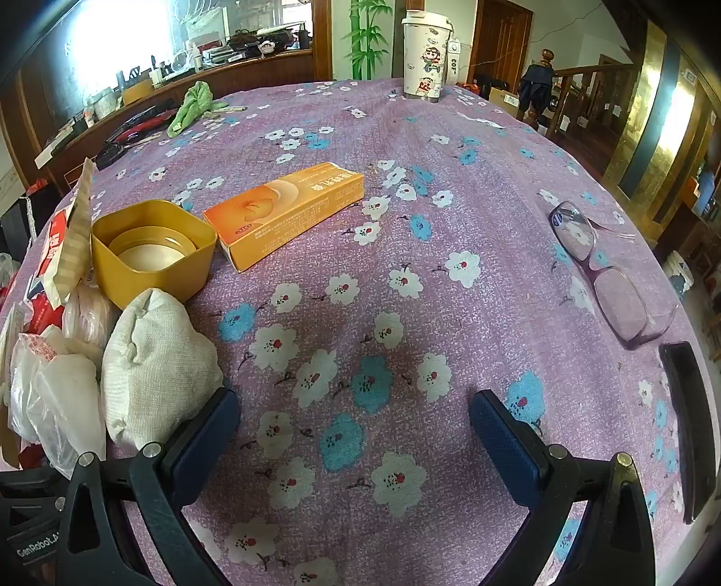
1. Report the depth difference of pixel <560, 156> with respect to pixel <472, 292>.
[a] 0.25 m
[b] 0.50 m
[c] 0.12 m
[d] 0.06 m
c
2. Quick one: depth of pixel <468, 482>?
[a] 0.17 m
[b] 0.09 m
b
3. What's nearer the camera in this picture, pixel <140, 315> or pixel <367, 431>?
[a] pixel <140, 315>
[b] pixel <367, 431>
a
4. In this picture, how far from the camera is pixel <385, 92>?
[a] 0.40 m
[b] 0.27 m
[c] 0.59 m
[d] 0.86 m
a
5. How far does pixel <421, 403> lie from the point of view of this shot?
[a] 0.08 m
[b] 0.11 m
b
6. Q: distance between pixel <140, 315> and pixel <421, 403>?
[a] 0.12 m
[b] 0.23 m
a
